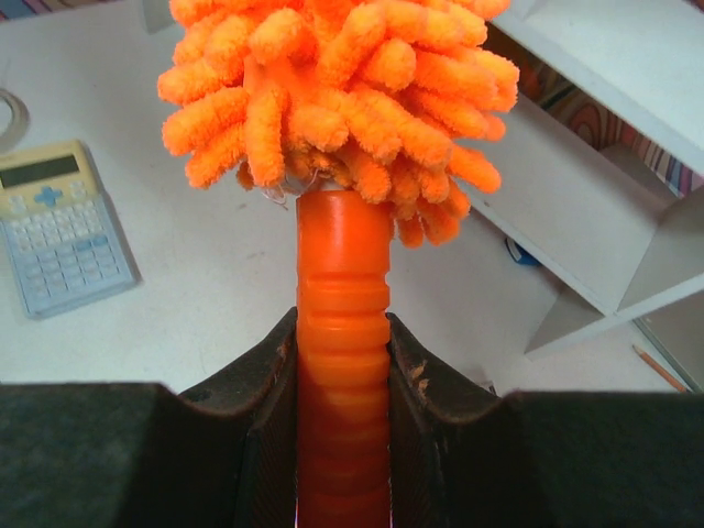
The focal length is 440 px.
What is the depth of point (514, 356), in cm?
43.1
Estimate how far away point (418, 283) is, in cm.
44.3
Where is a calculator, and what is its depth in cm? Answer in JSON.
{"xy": [67, 246], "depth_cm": 35.9}
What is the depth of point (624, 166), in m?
0.587
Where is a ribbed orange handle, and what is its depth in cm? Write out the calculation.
Pixel: (343, 231)
Opposite edges: (298, 359), (388, 359)
Apparent size = 388 - 298 = 90 px
True size ≈ 2.2 cm
Depth = focal length · true size / apparent size = 440 · 2.2 / 90 = 10.8 cm
